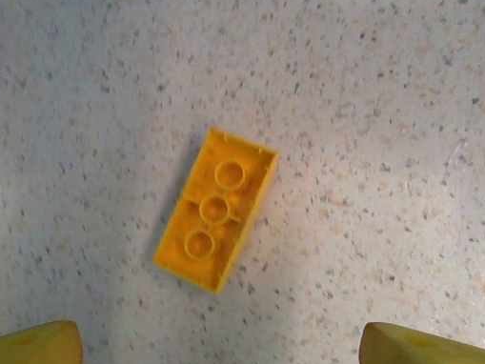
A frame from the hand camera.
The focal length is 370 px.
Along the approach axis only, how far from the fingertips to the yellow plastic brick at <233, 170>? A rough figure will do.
About 8 cm.
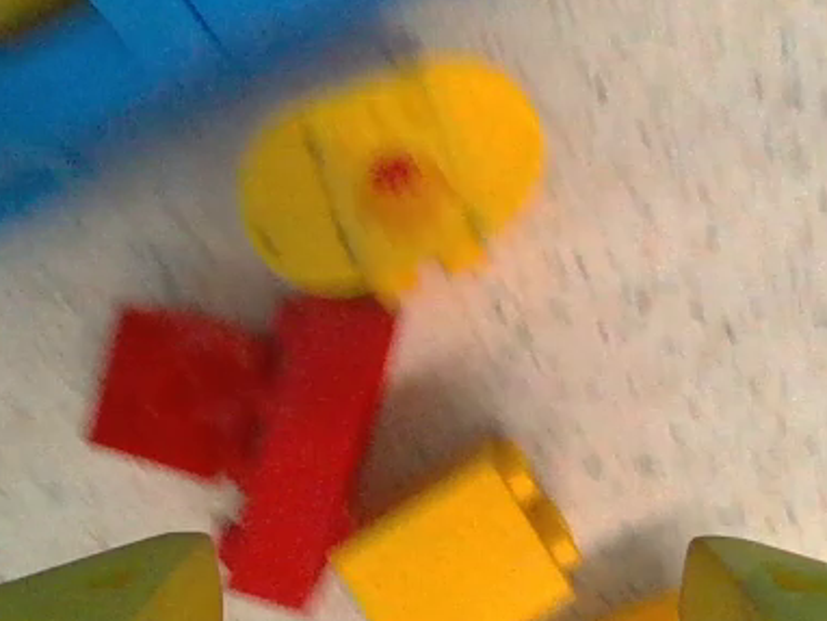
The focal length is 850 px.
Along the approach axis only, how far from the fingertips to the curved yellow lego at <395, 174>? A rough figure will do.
About 9 cm.
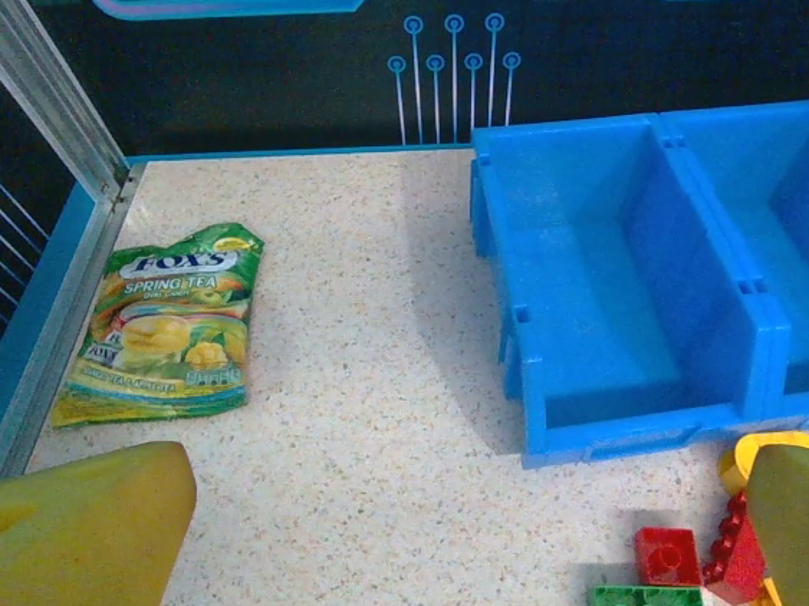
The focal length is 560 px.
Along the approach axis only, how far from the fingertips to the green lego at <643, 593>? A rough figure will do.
About 14 cm.
